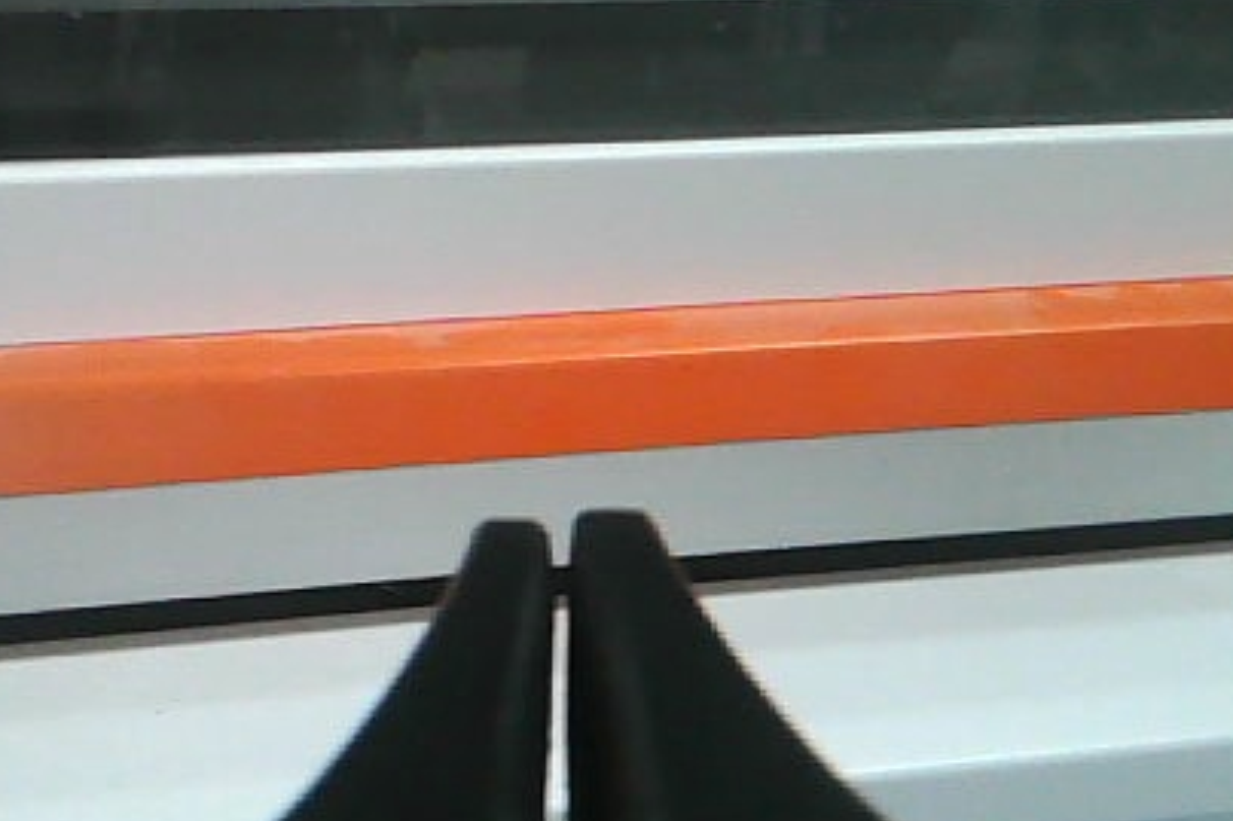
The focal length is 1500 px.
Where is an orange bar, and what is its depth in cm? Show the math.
Location: (111, 413)
Edges: (590, 315), (598, 449)
Size in pixels = √((598 - 590)² + (449 - 315)²) = 134 px
Actual size ≈ 2.8 cm
Distance = focal length × actual size / size in pixels = 1500 × 2.8 / 134 = 31.3 cm
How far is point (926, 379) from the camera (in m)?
0.320
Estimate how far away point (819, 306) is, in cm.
32.8
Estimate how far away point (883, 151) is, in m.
0.318
